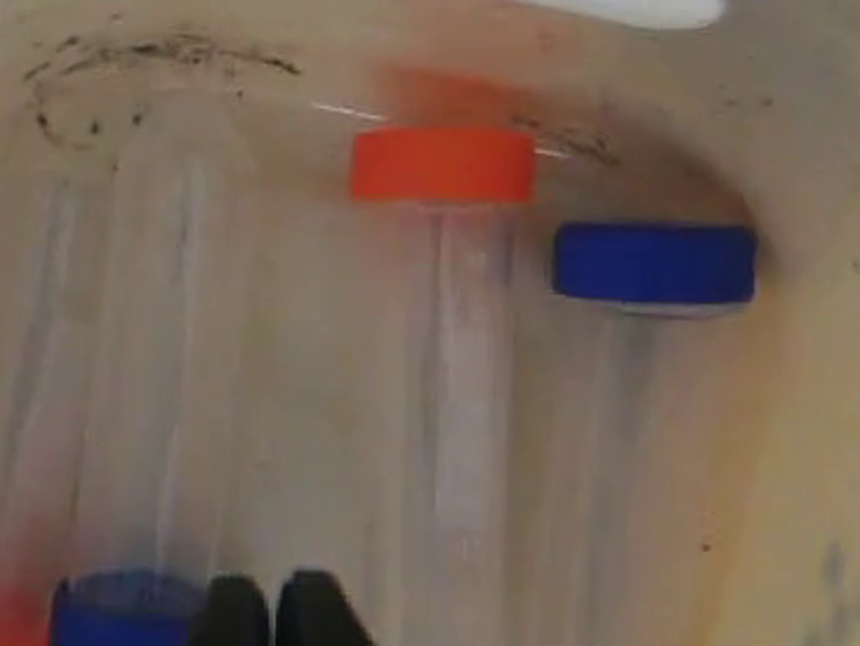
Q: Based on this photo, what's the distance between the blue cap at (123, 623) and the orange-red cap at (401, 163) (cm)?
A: About 11.4 cm
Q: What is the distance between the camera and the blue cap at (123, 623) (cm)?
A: About 25.1 cm
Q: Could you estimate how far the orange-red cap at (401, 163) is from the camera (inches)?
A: About 8.7 in
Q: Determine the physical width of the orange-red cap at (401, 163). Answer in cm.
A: About 1.4 cm
